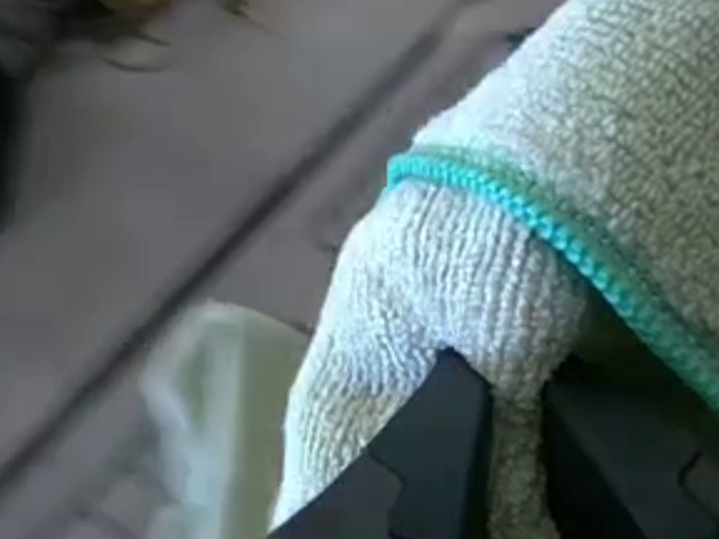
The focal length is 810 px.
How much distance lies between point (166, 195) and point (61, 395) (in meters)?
0.616

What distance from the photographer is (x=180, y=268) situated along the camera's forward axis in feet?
6.602

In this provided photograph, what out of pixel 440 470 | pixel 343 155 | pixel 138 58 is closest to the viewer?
pixel 440 470

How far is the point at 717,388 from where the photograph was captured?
9.0cm

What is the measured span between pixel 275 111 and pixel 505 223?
7.574ft

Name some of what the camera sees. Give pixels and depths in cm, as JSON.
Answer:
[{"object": "teal-stitched hem", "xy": [565, 243], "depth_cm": 9.0}]

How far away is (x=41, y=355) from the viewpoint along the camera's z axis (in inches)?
77.21

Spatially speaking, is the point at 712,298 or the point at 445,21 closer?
the point at 712,298

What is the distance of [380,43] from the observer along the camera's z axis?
2420 mm

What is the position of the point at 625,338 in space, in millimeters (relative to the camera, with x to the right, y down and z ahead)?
(32, 8, 95)

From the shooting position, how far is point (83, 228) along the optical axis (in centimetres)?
223.4

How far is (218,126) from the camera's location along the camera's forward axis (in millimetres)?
2368

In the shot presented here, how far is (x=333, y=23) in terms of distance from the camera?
2.571 m

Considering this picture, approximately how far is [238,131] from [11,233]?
0.679 m

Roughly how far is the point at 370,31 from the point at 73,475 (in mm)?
1515

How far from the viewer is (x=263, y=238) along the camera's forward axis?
2.000m

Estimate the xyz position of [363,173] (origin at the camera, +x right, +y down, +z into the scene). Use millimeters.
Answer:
(13, -243, 2049)

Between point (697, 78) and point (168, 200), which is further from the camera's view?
point (168, 200)
